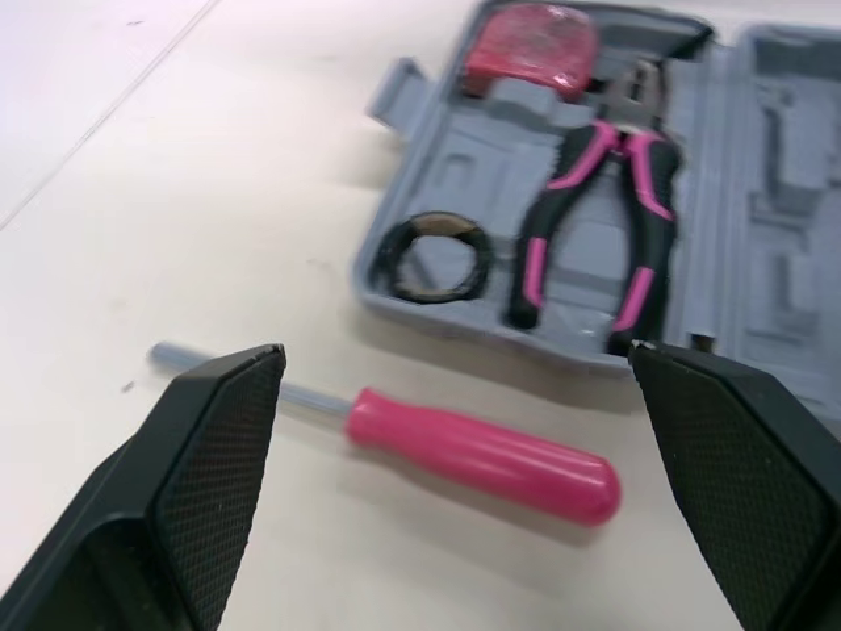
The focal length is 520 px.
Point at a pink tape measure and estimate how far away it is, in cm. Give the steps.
Position in the image: (526, 44)
Opposite edges: (473, 47), (597, 53)
Span in the image = sqrt((597 - 473)**2 + (53 - 47)**2) = 124 px
True span ~ 6.2 cm
Distance from the camera = focal length * true span / span in the image = 520 * 6.2 / 124 = 26.0 cm
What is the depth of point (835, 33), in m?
0.23
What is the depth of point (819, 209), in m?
0.20
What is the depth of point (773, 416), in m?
0.07
